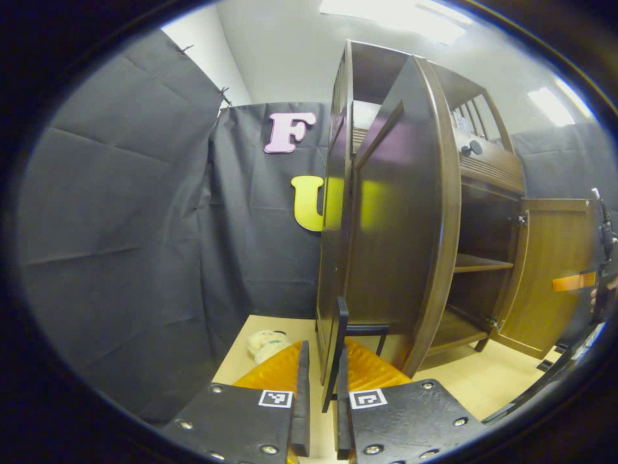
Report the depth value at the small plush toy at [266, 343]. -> 20.2 inches
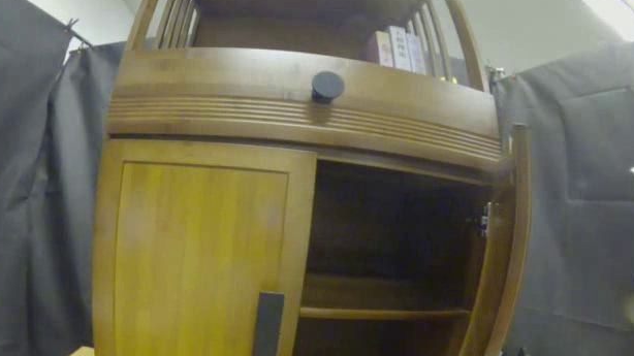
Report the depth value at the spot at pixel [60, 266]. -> 30.8 inches
